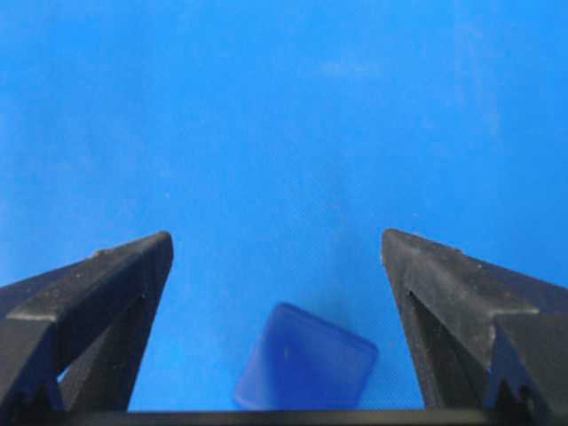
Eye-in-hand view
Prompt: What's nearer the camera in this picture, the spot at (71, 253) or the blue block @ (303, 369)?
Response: The blue block @ (303, 369)

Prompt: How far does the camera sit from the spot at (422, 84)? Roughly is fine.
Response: 278 mm

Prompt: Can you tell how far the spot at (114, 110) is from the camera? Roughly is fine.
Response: 277 mm

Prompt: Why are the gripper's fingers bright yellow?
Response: They aren't yellow; they're dark, nearly black.

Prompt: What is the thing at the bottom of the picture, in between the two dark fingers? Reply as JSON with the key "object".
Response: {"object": "blue block"}

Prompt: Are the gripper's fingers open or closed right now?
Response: The gripper is open, with a wide gap between its two fingers.

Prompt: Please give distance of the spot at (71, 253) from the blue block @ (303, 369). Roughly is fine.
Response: 121 mm

